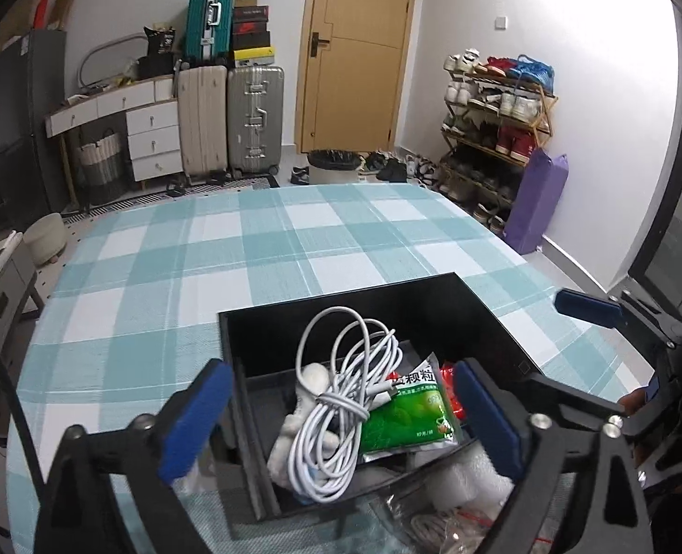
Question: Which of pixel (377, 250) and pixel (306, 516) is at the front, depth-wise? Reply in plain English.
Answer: Should be pixel (306, 516).

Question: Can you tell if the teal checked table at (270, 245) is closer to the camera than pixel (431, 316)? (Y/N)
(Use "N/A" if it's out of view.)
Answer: N

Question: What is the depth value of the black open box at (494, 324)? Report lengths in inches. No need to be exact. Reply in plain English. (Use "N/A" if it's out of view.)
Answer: The camera is 7 inches from the black open box at (494, 324).

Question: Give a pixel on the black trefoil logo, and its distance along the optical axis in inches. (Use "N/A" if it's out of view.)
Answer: N/A

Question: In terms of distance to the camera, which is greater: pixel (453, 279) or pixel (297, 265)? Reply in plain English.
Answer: The farther one is pixel (297, 265).

